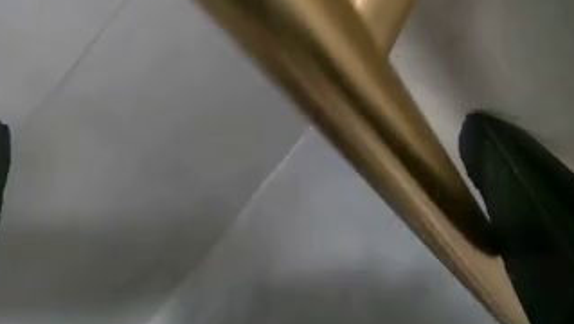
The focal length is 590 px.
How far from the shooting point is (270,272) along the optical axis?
854mm

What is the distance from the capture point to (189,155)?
0.77m

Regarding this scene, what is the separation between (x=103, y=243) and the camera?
755mm

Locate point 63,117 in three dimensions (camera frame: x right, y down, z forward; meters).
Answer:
(-0.248, -0.049, 0.625)

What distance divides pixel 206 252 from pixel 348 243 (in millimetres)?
214

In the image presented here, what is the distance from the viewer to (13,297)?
70.9 centimetres

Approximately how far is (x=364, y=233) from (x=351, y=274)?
0.191 feet

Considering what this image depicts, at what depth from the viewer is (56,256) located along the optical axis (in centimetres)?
71.9

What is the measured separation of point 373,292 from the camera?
776mm

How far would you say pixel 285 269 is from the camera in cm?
84.6

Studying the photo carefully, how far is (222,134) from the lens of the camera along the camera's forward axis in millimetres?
780

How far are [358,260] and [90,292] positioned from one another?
0.37 meters

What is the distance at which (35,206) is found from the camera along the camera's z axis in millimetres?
662

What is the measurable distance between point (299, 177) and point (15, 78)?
456mm

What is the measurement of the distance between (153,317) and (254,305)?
0.17 m

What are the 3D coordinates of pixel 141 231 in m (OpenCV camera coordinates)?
(-0.199, 0.095, 0.784)

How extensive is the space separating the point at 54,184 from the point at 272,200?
0.35 m

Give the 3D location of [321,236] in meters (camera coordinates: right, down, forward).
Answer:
(0.044, 0.104, 0.842)
